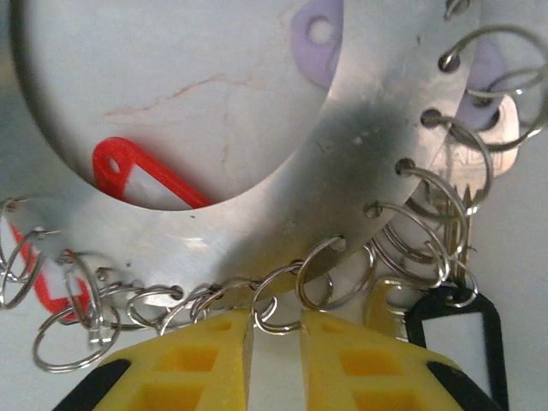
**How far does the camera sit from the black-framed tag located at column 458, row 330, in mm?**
86 mm

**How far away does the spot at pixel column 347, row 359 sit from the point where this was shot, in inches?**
2.7 in

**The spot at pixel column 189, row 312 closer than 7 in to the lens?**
Yep

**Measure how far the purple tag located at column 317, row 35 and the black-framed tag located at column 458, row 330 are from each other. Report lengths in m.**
0.082 m

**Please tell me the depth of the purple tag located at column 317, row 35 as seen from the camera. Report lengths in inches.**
3.1 in

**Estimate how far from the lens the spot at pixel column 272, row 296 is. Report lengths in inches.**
3.7 in

